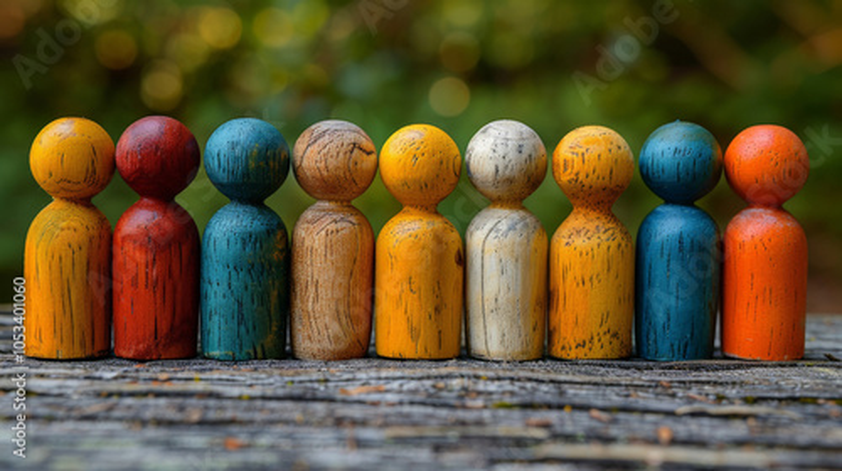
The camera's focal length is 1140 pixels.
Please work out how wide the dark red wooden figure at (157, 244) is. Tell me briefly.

0.8 in

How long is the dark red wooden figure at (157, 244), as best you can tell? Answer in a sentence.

I'd put the dark red wooden figure at (157, 244) at 2.4 in.

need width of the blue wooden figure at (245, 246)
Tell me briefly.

About 0.8 in.

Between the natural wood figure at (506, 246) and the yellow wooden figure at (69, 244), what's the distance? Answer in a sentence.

That's roughly 4.3 in.

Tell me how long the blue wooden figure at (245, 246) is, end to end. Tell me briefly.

2.4 in end to end.

